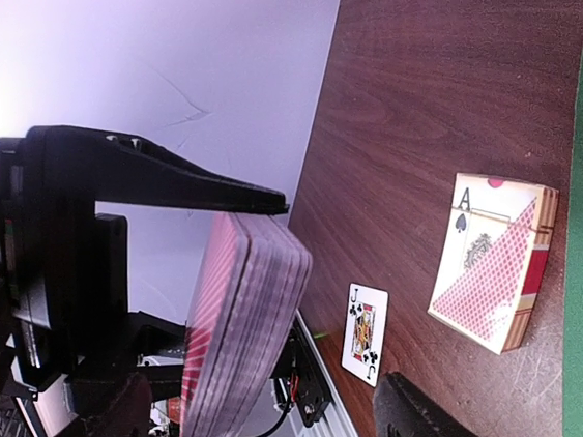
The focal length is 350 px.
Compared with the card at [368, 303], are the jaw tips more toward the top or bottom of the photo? Bottom
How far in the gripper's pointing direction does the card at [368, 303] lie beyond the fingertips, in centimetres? Approximately 18.2 cm
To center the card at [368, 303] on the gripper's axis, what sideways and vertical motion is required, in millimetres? Right 100 mm; down 115 mm
